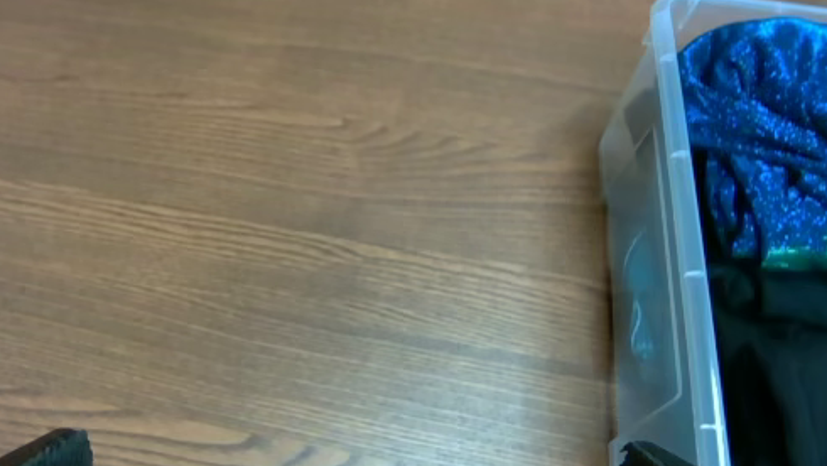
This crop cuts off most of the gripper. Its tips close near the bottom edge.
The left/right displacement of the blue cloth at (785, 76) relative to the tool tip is 261 millimeters to the right.
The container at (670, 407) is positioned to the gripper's right.
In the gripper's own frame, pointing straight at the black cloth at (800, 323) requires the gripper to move down.
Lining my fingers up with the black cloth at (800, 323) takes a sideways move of 257 millimeters to the right.
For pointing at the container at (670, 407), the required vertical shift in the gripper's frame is down.
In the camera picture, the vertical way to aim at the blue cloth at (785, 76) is up.
